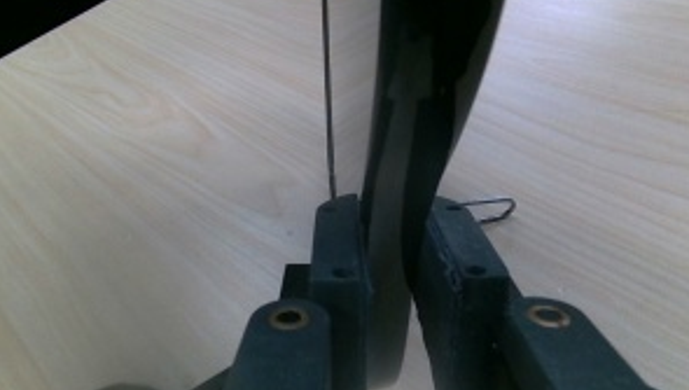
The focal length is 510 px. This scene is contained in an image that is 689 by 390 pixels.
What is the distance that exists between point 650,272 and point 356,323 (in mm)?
182

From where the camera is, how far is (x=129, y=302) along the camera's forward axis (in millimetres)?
247

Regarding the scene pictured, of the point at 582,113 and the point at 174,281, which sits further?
the point at 582,113

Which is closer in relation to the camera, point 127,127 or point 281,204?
point 281,204

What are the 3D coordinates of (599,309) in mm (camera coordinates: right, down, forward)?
(102, 46, 203)

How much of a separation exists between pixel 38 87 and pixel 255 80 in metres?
0.195

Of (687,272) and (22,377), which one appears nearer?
(687,272)

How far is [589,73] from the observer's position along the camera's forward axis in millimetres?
302

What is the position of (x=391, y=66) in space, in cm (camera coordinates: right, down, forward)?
(0.6, -1.5, 6.1)

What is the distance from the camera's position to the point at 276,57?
0.377 m

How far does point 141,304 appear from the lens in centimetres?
24.4

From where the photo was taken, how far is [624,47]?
0.313 m

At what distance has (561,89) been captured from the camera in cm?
29.7

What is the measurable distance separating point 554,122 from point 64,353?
27.5cm

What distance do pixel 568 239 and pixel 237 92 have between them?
235 mm

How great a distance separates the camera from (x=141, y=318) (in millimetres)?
239

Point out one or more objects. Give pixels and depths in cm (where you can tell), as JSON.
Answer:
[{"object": "tray", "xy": [421, 103], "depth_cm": 6.4}, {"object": "small wire clip", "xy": [489, 209]}]

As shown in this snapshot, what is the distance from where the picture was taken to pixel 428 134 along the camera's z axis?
6.8cm
